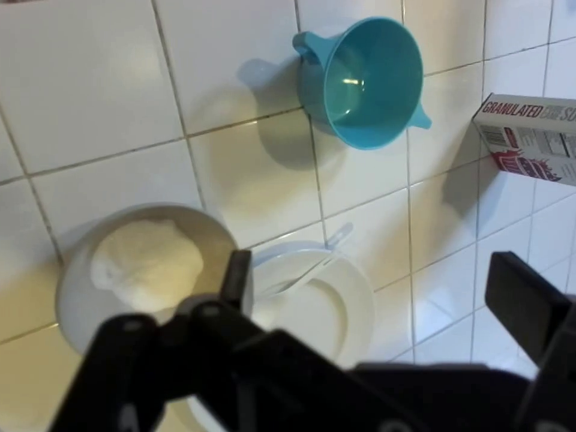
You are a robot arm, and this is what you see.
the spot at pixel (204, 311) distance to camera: 0.114 meters
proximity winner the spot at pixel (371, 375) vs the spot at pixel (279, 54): The spot at pixel (371, 375)
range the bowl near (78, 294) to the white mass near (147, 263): 0.051 meters
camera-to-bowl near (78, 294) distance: 0.314 meters
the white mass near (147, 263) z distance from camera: 0.338 meters
